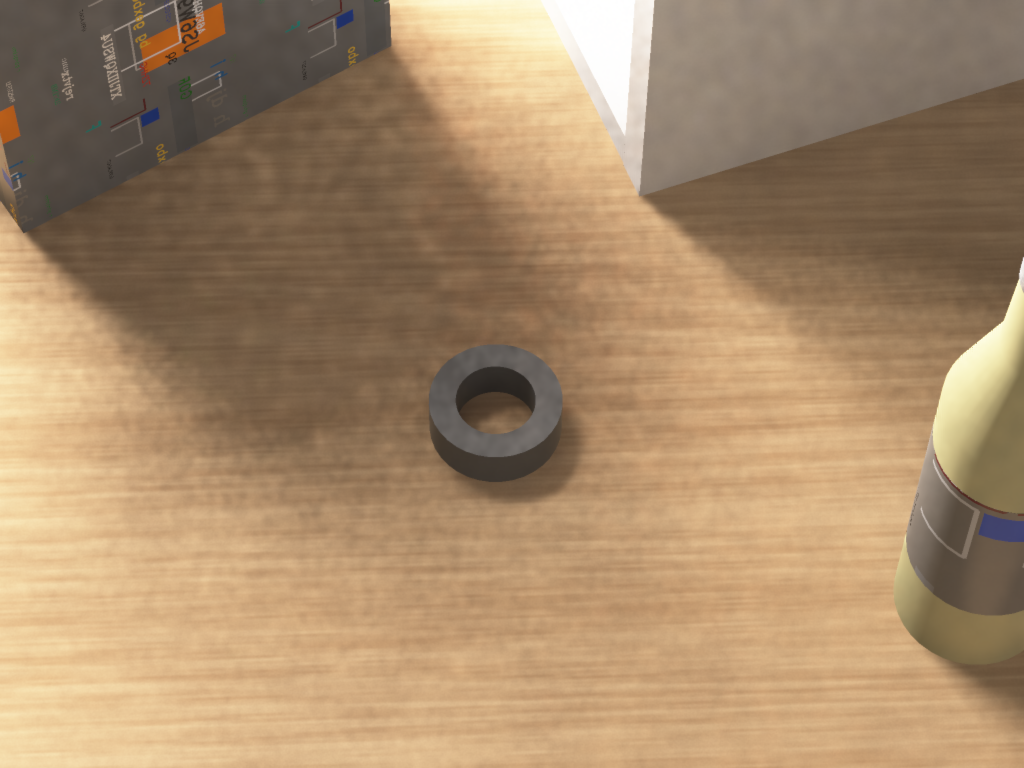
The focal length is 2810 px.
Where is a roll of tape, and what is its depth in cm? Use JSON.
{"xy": [502, 377], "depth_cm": 113.5}
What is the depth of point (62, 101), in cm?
113.6
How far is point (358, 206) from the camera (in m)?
1.195
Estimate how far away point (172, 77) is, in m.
1.167
